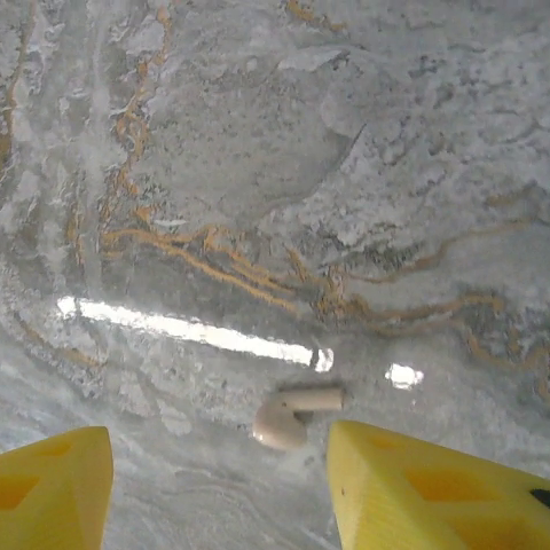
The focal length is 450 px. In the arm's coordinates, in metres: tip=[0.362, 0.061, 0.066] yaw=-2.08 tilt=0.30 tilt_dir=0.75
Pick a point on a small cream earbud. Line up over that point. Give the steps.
Small cream earbud: at (277, 430)
Going straight down, the gripper lands at: (265, 332)
Gap right in the image ≈ 0.006 m
Gap up in the image ≈ -0.033 m
Image right, in the arm's axes = (cos(yaw), sin(yaw)) = (cos(-2.08), sin(-2.08)) = (-0.487, -0.873)
Image up, in the arm's axes = (-sin(yaw), cos(yaw)) = (0.873, -0.487)
Move = gap right * image right + gap up * image up = 0.006 * (-0.487, -0.873) + (-0.033) * (0.873, -0.487) = (-0.032, 0.011) m
Target = tip + move = (0.362, 0.061) + (-0.032, 0.011) = (0.330, 0.072) m
Distance to move = sqrt((-0.032)^2 + 0.011^2) = 0.034 m
Lined up already (within 0.02 m)? 0.034 >= 0.02, so no
